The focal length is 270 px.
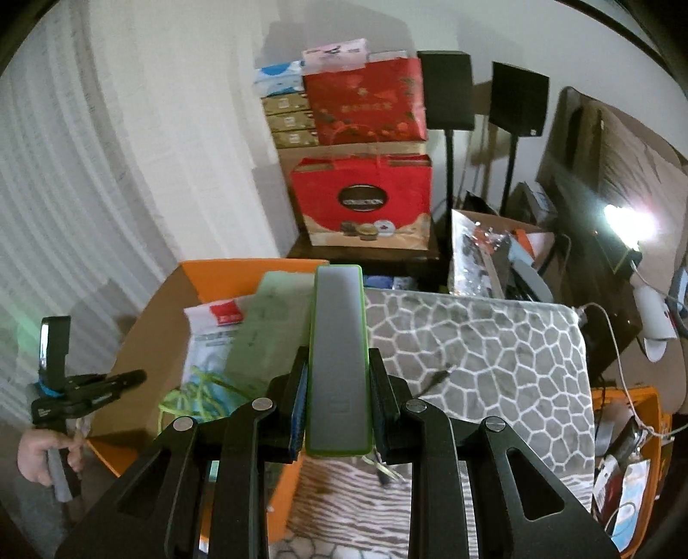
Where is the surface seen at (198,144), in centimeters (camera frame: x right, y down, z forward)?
(-24.5, -24.9, 37.1)

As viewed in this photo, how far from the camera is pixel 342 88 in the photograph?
49.1 centimetres

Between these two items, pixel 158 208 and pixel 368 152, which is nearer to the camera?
pixel 158 208

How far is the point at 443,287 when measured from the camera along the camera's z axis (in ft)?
2.244

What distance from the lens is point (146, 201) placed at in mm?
317

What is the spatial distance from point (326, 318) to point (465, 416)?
0.223 metres

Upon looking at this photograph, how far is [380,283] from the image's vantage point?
803 mm

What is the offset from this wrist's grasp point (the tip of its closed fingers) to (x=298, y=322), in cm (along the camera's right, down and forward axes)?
(-3.7, -0.3, 11.2)

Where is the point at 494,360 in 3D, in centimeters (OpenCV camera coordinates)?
(19.0, 9.0, 27.0)

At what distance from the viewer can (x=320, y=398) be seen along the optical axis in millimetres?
97

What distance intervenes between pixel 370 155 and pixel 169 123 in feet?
1.471

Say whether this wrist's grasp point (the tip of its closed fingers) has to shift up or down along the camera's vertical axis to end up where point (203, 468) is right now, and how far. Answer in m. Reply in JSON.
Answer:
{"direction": "down", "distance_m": 0.017}

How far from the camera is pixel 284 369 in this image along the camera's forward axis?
0.210 meters

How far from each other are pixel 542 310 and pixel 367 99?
1.812 ft

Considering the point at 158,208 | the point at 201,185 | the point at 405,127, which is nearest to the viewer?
the point at 158,208

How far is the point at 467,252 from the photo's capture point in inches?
23.63

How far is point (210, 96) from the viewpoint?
0.355m

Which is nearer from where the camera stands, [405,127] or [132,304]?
[132,304]

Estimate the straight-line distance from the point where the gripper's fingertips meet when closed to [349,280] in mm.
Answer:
40

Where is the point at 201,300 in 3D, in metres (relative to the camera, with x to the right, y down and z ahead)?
(-0.222, 0.024, 0.393)

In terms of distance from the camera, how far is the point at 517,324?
293 millimetres

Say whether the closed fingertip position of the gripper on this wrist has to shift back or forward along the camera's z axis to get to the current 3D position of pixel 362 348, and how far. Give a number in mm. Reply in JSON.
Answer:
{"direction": "back", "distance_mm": 19}

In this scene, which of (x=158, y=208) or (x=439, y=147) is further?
(x=439, y=147)

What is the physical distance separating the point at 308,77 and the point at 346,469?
0.740 metres

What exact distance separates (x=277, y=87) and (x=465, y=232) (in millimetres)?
618

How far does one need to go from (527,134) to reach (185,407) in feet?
3.327

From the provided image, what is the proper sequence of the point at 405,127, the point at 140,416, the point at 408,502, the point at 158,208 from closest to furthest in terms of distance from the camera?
the point at 408,502
the point at 140,416
the point at 158,208
the point at 405,127
